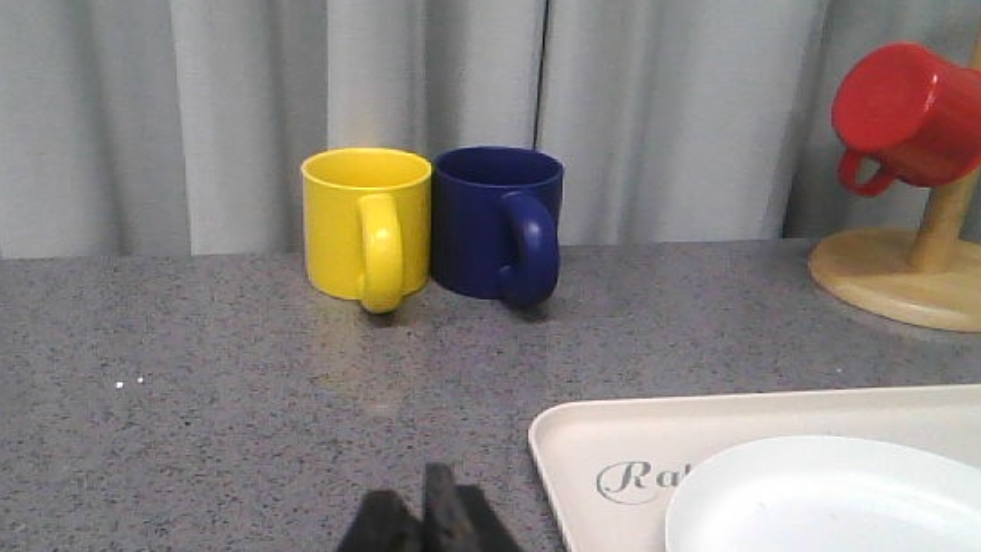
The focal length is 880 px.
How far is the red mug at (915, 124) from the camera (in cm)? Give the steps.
Actual span ~ 8.4 cm
Endpoints: (906, 44), (922, 184)
Span in the image = sqrt((922 - 906)**2 + (184 - 44)**2) = 141 px
Depth = focal length * actual span / span in the image = 880 * 8.4 / 141 = 52.4 cm
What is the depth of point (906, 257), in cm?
64.3
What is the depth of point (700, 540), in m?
0.384
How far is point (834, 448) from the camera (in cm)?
42.5
